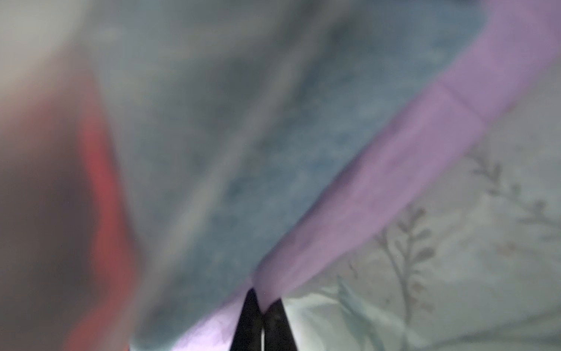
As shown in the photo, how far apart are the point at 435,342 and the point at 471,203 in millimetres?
37

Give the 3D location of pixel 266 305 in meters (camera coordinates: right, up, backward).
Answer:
(-0.005, -0.040, -0.085)

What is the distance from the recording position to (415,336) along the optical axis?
0.073 meters

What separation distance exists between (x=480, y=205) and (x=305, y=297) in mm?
64

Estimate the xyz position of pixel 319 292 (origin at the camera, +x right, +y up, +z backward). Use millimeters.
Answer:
(14, -39, -94)

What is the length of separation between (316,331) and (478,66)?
0.089m

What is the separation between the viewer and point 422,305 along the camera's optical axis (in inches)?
2.81

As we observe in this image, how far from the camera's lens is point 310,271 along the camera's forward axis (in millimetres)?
92

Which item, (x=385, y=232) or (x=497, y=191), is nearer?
(x=497, y=191)

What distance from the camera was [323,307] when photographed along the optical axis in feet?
0.304

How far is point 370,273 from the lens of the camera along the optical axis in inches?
3.17

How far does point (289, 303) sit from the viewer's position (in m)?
0.099

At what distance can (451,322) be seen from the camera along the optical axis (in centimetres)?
6.7

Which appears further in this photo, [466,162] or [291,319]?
[291,319]

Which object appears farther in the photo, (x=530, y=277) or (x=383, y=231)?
(x=383, y=231)

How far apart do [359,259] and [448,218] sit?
0.095ft

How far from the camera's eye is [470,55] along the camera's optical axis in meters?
0.052
